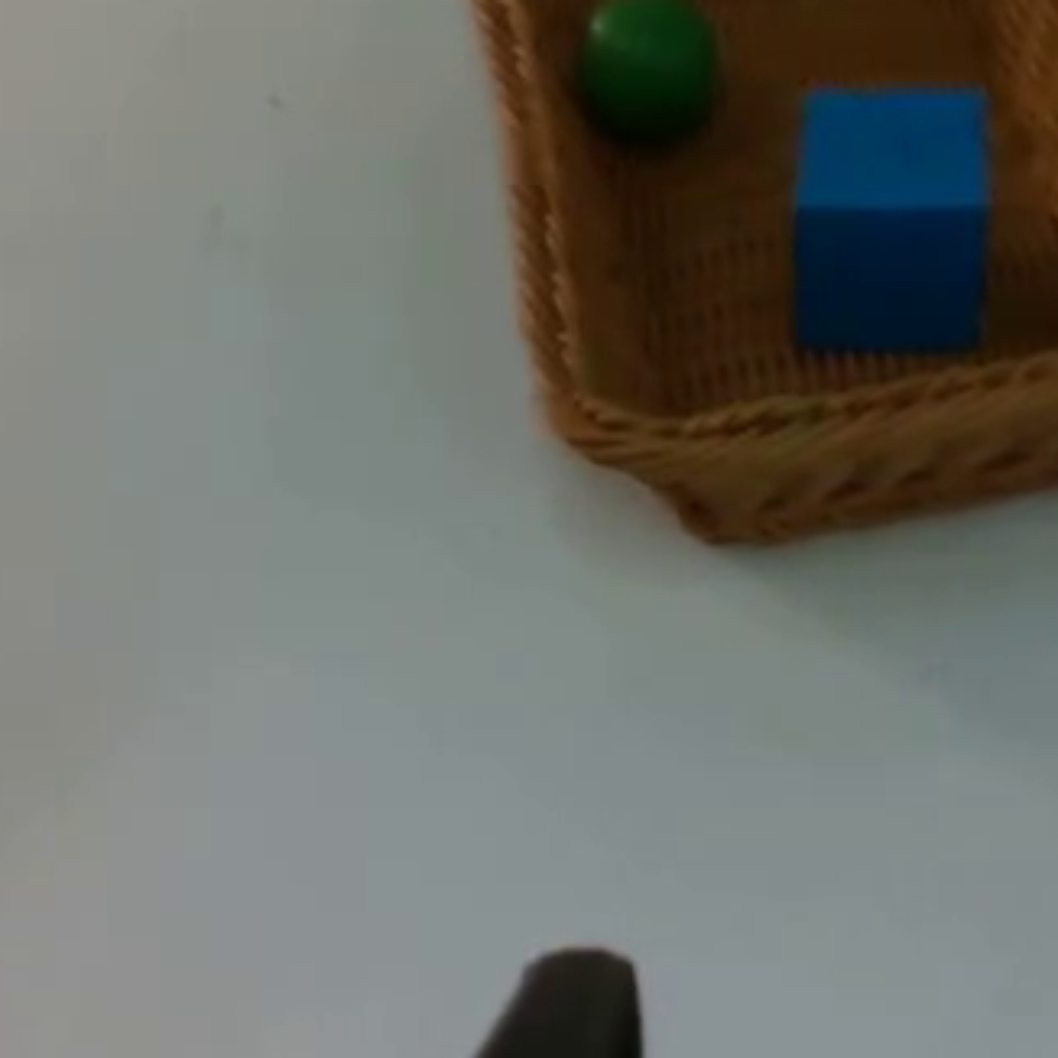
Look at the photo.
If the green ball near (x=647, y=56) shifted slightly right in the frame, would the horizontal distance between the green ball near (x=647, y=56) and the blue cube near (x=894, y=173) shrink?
yes
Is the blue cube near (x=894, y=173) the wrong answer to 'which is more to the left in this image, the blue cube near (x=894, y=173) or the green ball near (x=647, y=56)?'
yes
